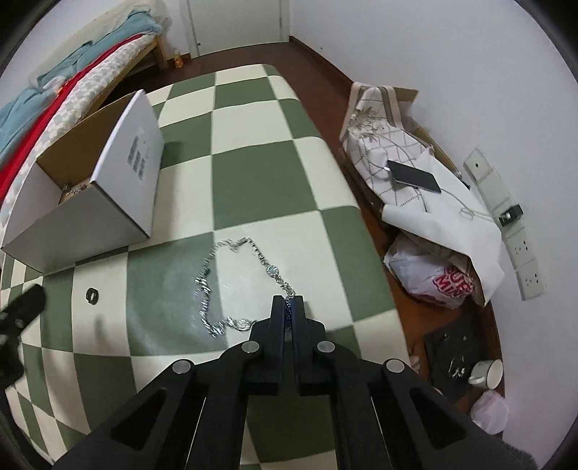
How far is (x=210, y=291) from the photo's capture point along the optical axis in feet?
0.43

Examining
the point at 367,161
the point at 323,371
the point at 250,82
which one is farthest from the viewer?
the point at 367,161

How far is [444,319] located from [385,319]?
583mm

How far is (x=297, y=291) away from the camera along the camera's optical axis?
0.436 feet

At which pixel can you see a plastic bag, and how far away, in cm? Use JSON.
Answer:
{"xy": [434, 278], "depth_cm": 44.2}

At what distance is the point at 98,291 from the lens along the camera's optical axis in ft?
0.42

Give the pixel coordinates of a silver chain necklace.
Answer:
[205, 282]

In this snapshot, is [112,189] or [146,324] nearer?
[112,189]

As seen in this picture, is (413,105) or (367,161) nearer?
(367,161)

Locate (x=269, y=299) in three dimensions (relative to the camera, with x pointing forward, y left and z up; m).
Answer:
(0.131, 0.011, -0.032)

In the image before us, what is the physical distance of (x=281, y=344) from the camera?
0.276 feet

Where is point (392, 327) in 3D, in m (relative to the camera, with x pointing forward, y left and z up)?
(0.123, -0.066, -0.052)

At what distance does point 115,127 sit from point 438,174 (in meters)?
0.68

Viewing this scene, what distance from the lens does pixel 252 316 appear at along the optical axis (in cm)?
12.6

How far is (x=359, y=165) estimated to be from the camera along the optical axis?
0.54 metres

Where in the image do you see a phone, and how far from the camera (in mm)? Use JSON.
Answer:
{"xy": [415, 177], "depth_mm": 477}

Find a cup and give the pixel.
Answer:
[486,372]

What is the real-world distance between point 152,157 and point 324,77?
1384 mm

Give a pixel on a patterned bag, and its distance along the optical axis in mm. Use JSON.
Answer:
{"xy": [379, 144], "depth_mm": 518}

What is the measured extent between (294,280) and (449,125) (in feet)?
2.38

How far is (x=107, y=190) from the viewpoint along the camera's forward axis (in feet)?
0.31

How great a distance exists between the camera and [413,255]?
19.60 inches
